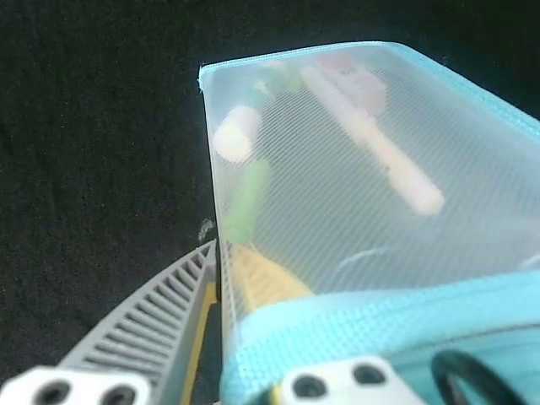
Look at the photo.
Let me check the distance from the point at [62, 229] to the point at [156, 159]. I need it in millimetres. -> 84 millimetres
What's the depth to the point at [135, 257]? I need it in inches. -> 10.9 inches
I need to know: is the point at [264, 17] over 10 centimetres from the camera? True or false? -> True
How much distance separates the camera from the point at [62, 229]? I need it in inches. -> 10.8 inches
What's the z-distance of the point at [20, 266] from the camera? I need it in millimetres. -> 278 millimetres
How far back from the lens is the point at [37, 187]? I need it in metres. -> 0.272 metres
